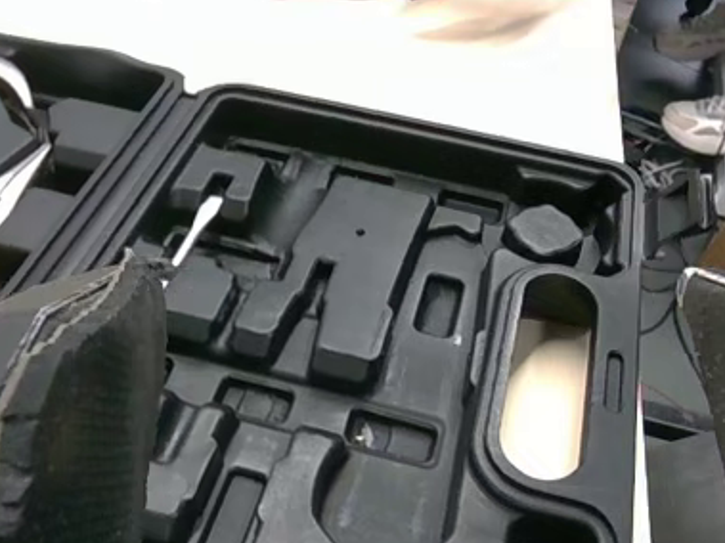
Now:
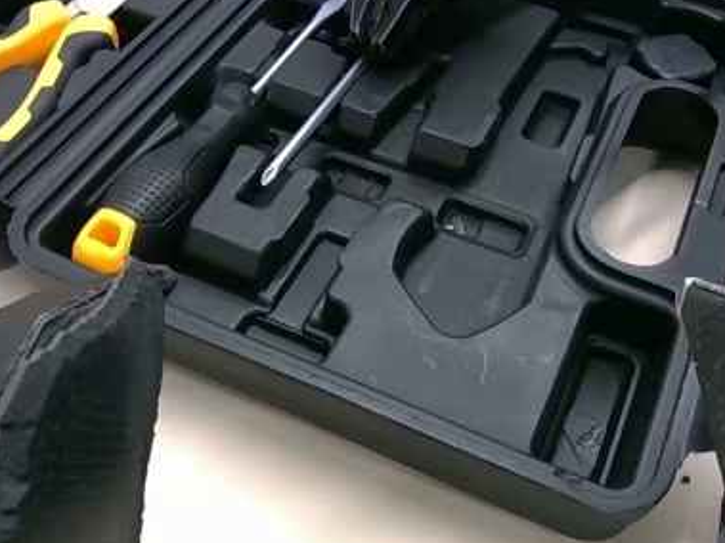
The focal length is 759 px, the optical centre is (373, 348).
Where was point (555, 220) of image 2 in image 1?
[462, 424]
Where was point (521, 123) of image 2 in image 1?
[412, 313]
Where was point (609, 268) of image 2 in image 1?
[525, 487]
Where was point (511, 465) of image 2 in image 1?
out of view
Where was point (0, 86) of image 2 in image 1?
out of view
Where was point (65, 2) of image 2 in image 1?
out of view
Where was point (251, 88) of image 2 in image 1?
hidden
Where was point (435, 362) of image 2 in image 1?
out of view
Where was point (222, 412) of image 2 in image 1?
out of view
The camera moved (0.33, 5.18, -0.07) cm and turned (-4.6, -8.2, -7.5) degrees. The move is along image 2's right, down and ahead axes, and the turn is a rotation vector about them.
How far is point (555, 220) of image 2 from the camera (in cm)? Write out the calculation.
In image 1: (462, 424)
Lens distortion: small
With the camera's turn undone = (462, 424) rotated by (4.6, 8.2, 7.5) degrees = (567, 382)
Parallax in y = 382 - 220 = 162 px
Pixels from centre = 382 - 348 = 34 px
Depth = (focal length * move down - pixels from centre * move ahead) / parallax = (759 * 5.18 - 34 * (-0.07)) / 162 = (3931.62 - (-2.38)) / 162 = 3934 / 162 = 24.3 cm
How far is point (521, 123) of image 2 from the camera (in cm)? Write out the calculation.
In image 1: (412, 313)
Lens distortion: small
With the camera's turn undone = (412, 313) rotated by (4.6, 8.2, 7.5) degrees = (531, 263)
Parallax in y = 263 - 123 = 140 px
Pixels from centre = 263 - 348 = -85 px
Depth = (focal length * move down - pixels from centre * move ahead) / parallax = (759 * 5.18 - (-85) * (-0.07)) / 140 = (3931.62 - 5.95) / 140 = 3925.67 / 140 = 28.0 cm
